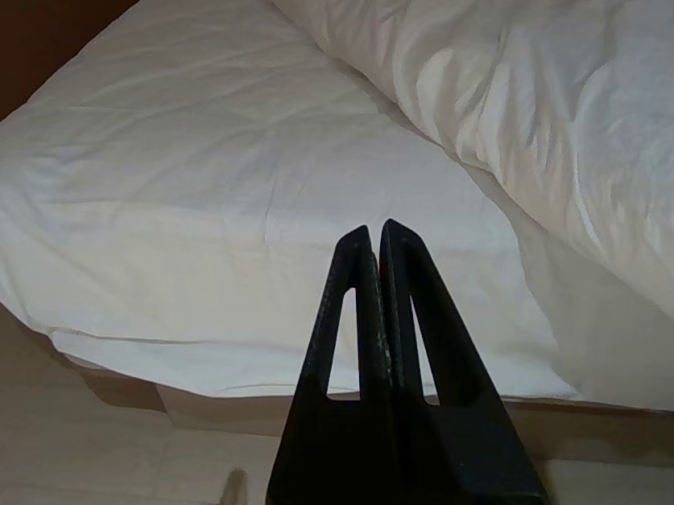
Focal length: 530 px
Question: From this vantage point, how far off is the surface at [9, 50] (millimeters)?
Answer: 1617 mm

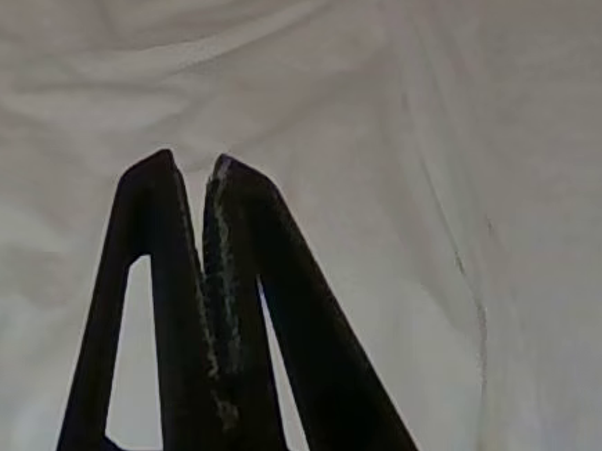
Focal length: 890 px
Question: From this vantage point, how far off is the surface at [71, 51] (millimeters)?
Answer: 469 mm

